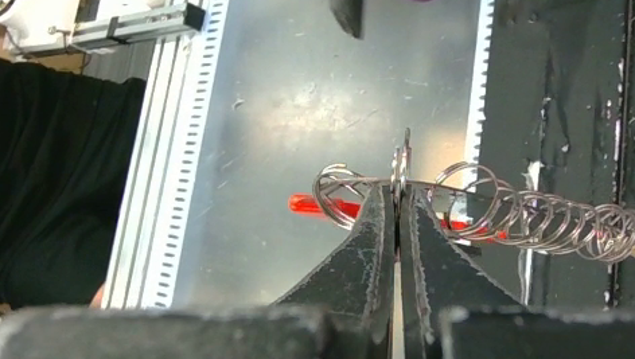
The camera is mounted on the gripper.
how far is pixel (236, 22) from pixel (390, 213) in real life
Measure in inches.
approximately 24.6 in
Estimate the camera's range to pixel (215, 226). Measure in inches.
approximately 26.4 in
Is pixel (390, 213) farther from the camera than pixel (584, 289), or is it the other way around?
pixel (584, 289)
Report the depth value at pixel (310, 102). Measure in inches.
approximately 24.1 in
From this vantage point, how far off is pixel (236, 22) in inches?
approximately 27.8 in
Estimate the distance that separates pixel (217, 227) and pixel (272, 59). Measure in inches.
approximately 7.7 in
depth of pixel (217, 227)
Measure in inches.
approximately 26.4 in
